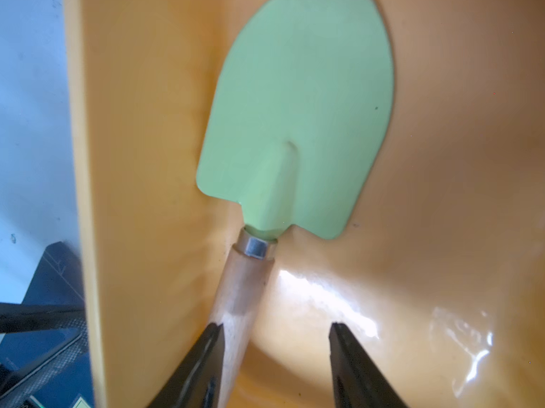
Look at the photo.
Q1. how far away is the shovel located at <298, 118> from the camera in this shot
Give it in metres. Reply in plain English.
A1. Roughly 0.102 m.

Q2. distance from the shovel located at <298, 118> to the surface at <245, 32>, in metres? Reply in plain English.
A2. Straight line: 0.039 m.

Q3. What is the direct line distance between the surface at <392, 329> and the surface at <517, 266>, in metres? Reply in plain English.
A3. Around 0.057 m, point to point.

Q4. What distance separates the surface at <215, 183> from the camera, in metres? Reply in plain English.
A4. Roughly 0.110 m from the viewpoint.

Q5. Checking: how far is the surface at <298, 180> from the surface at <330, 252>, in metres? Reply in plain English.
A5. Somewhere around 0.036 m.

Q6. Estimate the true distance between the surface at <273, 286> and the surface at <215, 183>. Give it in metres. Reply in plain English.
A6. Close to 0.060 m.

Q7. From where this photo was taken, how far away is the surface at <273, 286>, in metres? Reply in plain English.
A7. It's roughly 0.129 m from the lens.

